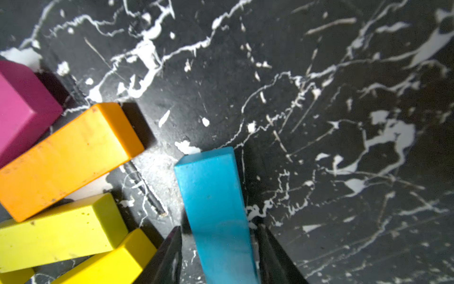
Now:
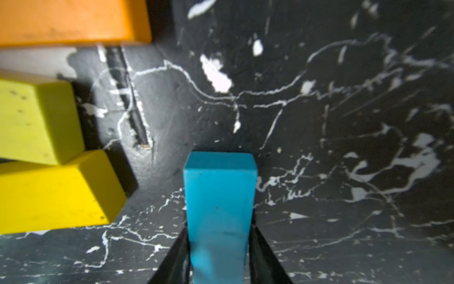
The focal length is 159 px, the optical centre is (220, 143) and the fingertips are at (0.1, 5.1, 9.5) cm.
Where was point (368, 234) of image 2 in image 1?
[402, 220]
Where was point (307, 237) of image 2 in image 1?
[335, 246]
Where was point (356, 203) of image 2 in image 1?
[360, 194]
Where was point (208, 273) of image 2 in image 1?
out of view
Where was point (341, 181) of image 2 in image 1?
[329, 181]
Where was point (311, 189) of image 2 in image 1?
[306, 198]
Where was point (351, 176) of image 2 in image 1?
[335, 173]
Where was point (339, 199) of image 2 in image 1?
[340, 196]
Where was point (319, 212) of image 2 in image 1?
[330, 216]
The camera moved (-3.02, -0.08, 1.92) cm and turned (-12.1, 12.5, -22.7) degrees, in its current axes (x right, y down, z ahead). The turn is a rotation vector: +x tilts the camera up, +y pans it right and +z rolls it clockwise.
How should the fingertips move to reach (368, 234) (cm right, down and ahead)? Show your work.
In image 1: (402, 220)
Lens distortion: small
Corrected for the turn = (402, 220) rotated by (12.1, -12.5, 22.7) degrees = (300, 215)
Parallax in x = 300 - 368 = -68 px
Pixels from centre = 300 - 220 = 80 px
Depth = (focal length * move right - pixels from centre * move ahead) / parallax = (159 * (-3.02) - 80 * 1.92) / (-68) = (-480.18 - 153.6) / (-68) = -633.78 / (-68) = 9.3 cm
Right of the camera: about 8.7 cm
Down from the camera: about 5.0 cm
Offset = (right, down, depth) - fingertips = (8.7, 5.0, 9.3) - (0.1, 5.1, 9.5) = (8.6, -0.1, -0.2) cm
Would closing now pinch that exact spot? no
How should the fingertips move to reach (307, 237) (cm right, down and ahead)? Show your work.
In image 1: (335, 246)
Lens distortion: small
Corrected for the turn = (335, 246) rotated by (12.1, -12.5, 22.7) degrees = (248, 220)
Parallax in x = 248 - 307 = -59 px
Pixels from centre = 248 - 220 = 28 px
Depth = (focal length * move right - pixels from centre * move ahead) / parallax = (159 * (-3.02) - 28 * 1.92) / (-59) = (-480.18 - 53.76) / (-59) = -533.94 / (-59) = 9.0 cm
Right of the camera: about 4.9 cm
Down from the camera: about 5.0 cm
Offset = (right, down, depth) - fingertips = (4.9, 5.0, 9.0) - (0.1, 5.1, 9.5) = (4.8, -0.1, -0.5) cm
Would closing now pinch that exact spot? maybe
